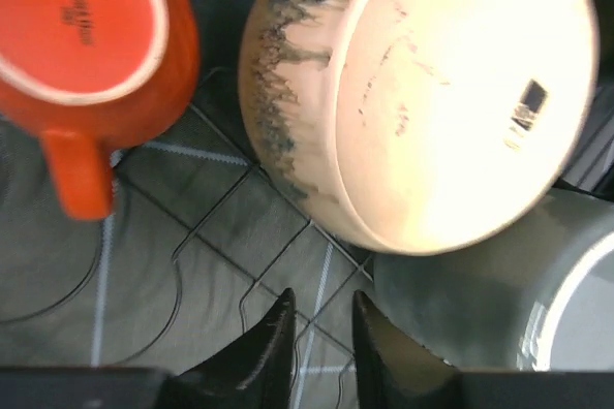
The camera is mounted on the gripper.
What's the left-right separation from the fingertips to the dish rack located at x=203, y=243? Maybe 5.5 cm to the left.
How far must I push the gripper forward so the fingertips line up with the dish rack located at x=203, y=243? Estimated 4.0 cm.
